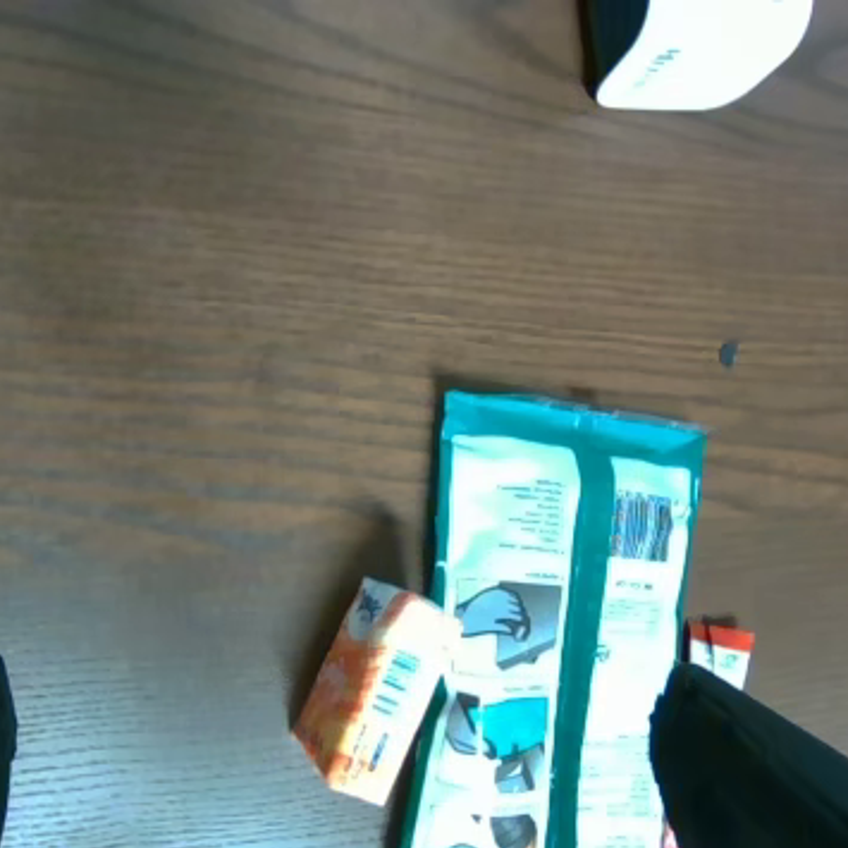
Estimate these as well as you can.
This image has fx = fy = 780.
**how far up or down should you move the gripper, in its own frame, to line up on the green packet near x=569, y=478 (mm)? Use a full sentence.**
For the arm to point straight at the green packet near x=569, y=478, its up/down shift in the tool frame is 98 millimetres down.

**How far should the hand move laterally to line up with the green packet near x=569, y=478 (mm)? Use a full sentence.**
The side offset from the fingertips to the green packet near x=569, y=478 works out to 99 millimetres to the right.

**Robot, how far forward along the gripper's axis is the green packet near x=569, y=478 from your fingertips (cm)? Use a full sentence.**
Along the gripper's pointing direction, the green packet near x=569, y=478 lies ahead of the fingertips by 22.8 centimetres.

